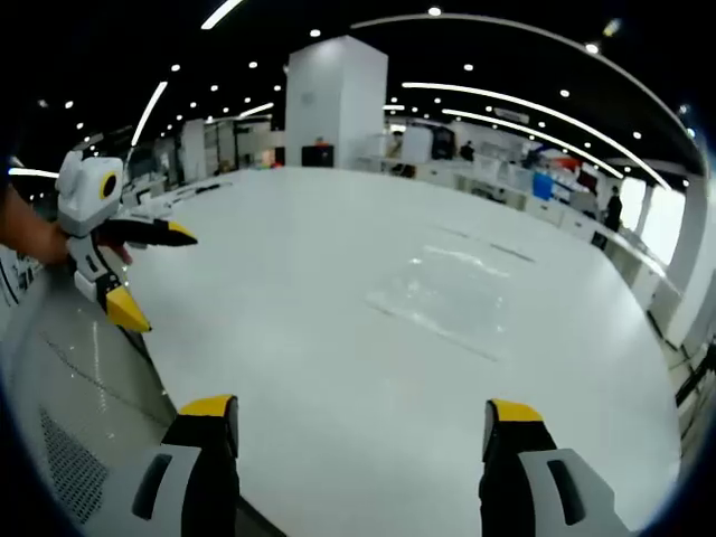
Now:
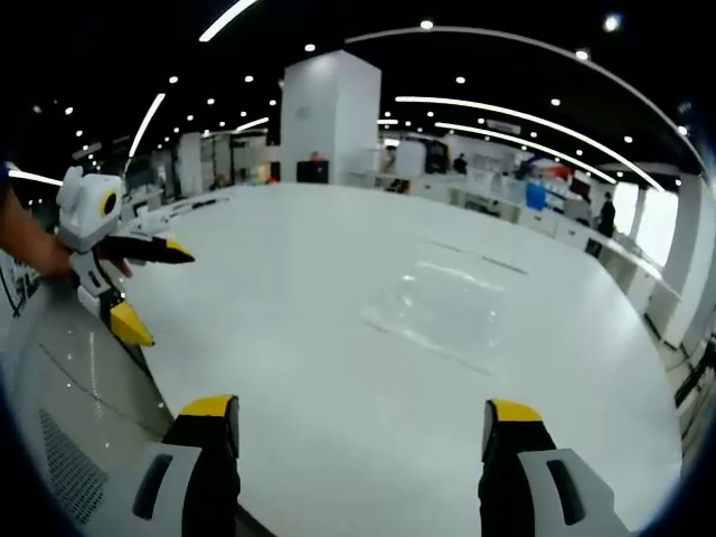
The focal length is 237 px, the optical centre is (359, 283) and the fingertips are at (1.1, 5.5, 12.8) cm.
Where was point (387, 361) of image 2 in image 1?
[394, 346]
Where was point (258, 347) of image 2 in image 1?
[261, 331]
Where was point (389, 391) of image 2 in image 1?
[396, 377]
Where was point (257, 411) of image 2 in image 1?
[261, 397]
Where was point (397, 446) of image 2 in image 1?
[402, 437]
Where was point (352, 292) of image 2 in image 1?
[359, 276]
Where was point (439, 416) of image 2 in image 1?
[445, 404]
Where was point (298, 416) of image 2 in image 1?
[301, 403]
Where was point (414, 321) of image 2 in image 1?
[422, 305]
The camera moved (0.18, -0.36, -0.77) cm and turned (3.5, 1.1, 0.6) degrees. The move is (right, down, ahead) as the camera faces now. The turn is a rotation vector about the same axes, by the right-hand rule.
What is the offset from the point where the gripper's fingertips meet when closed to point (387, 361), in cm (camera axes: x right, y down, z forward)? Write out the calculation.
In image 1: (394, 346)
Lens distortion: small
With the camera's turn undone = (394, 346) rotated by (-3.5, -1.1, -0.6) degrees = (391, 361)
Disparity in x = 391 - 387 = 4 px, too small to triangulate
Depth ≈ 23.2 cm
Right of the camera ≈ 2.9 cm
Down from the camera ≈ 8.0 cm
From the fingertips = (right, down, depth) - fingertips = (2.9, 8.0, 23.2) - (1.1, 5.5, 12.8) = (1.8, 2.5, 10.4) cm
Would closing now pinch that exact spot? no
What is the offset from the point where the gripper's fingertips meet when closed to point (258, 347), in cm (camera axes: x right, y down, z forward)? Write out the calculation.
In image 1: (261, 331)
Lens distortion: small
With the camera's turn undone = (261, 331) rotated by (-3.5, -1.1, -0.6) degrees = (255, 348)
Disparity in x = 255 - 258 = -3 px, too small to triangulate
Depth ≈ 23.3 cm
Right of the camera ≈ -10.9 cm
Down from the camera ≈ 6.9 cm
From the fingertips = (right, down, depth) - fingertips = (-10.9, 6.9, 23.3) - (1.1, 5.5, 12.8) = (-12.0, 1.4, 10.5) cm
Would closing now pinch that exact spot? no
